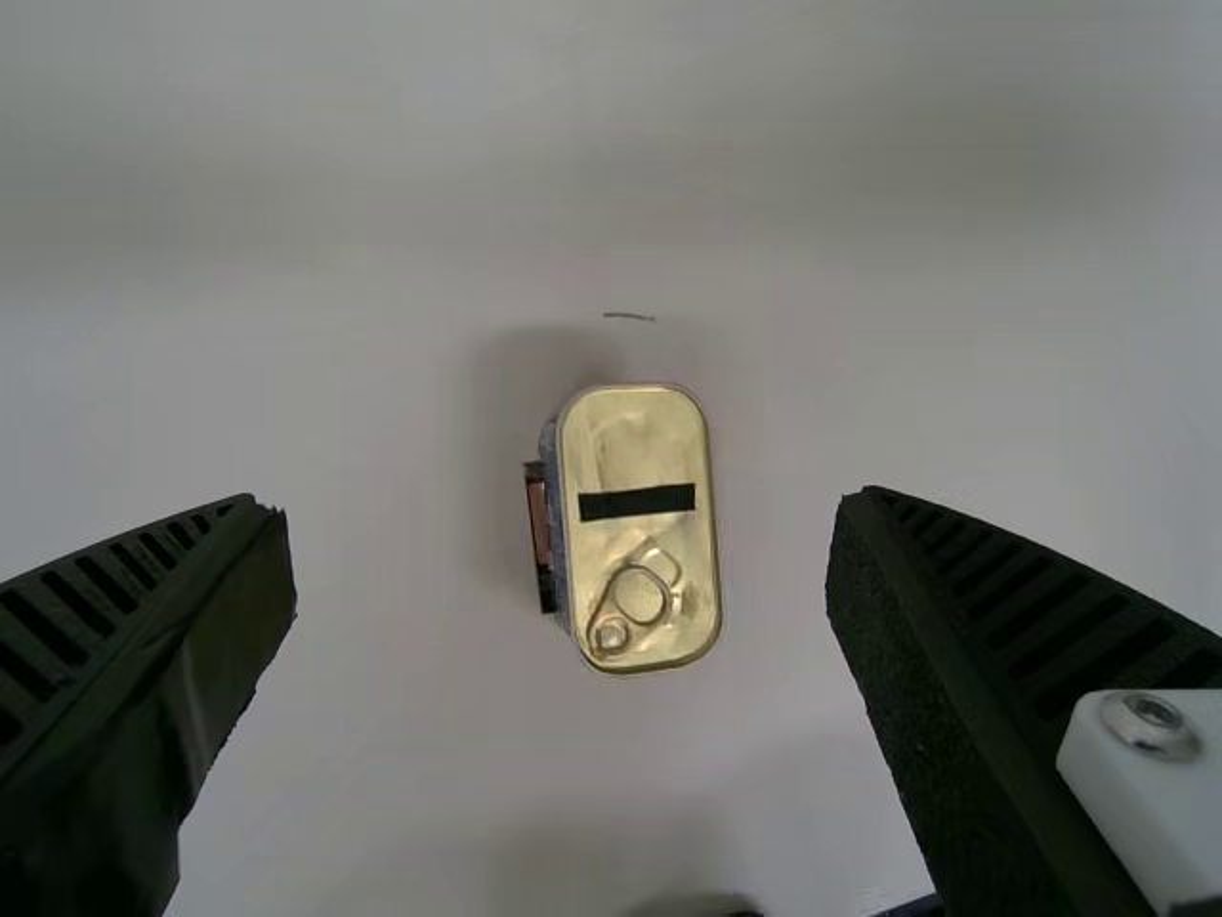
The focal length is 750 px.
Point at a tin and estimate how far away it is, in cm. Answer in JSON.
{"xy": [638, 554], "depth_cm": 26.1}
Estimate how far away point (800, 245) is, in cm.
33.9
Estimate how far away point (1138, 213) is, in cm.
40.3
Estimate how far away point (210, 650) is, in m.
0.090
